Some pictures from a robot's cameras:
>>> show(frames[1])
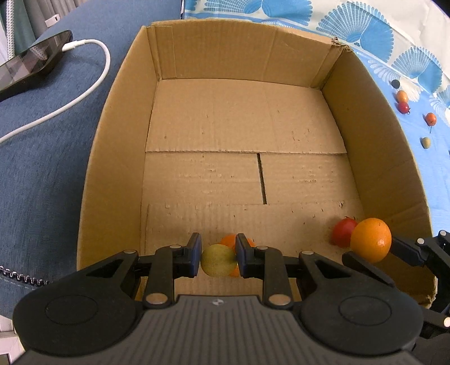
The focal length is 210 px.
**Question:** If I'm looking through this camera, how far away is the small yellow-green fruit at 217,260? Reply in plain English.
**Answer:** Approximately 131 mm.

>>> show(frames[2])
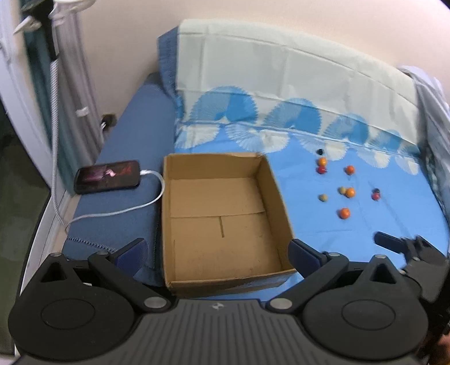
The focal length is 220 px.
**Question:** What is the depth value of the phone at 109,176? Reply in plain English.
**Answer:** Somewhere near 430 mm.

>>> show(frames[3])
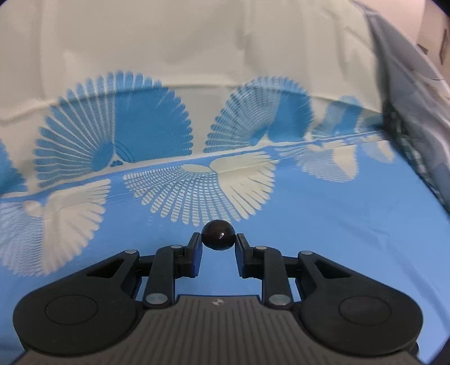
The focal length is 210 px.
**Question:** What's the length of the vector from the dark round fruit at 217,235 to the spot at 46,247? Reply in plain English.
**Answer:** 258 mm or so.

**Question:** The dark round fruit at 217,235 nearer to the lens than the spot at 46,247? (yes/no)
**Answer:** yes

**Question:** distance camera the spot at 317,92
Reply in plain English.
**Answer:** The camera is 410 mm from the spot at 317,92.

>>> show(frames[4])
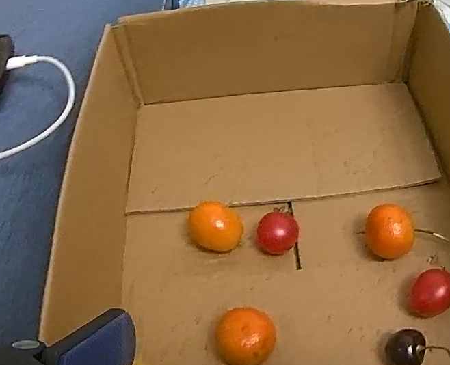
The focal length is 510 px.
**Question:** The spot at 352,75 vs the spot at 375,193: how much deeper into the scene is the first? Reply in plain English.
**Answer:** About 72 mm.

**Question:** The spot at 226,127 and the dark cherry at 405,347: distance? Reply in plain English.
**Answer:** About 256 mm, straight-line.

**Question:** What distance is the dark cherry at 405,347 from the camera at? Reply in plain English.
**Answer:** The depth is 289 mm.

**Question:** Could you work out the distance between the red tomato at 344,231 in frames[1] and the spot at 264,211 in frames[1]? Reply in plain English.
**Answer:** Just about 91 mm.

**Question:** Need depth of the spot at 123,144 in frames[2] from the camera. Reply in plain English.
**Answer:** It's roughly 520 mm from the lens.

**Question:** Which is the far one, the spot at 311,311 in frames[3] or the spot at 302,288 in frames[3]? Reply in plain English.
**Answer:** That would be the spot at 302,288 in frames[3].

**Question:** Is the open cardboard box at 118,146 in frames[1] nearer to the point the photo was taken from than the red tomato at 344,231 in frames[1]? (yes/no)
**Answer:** yes

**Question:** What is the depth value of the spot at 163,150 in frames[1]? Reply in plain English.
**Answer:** It's about 234 mm away.

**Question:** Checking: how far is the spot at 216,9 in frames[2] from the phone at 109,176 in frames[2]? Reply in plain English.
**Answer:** Approximately 749 mm.

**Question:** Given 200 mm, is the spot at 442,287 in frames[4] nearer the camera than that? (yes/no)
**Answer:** no

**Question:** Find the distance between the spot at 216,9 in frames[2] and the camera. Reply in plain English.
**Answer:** It's about 643 mm away.

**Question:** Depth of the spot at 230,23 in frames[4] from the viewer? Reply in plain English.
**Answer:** Maybe 426 mm.

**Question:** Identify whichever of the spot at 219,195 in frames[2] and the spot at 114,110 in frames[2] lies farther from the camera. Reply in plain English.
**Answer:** The spot at 114,110 in frames[2] is further.

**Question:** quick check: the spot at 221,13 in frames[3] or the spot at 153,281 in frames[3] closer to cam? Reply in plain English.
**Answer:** The spot at 153,281 in frames[3], it seems.

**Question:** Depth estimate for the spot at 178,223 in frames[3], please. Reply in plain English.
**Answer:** It's roughly 283 mm from the lens.

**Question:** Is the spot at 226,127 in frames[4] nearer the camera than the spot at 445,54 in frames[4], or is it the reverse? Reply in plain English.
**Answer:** Going with the spot at 445,54 in frames[4].

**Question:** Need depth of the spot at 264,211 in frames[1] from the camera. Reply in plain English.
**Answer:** It's 220 mm away.

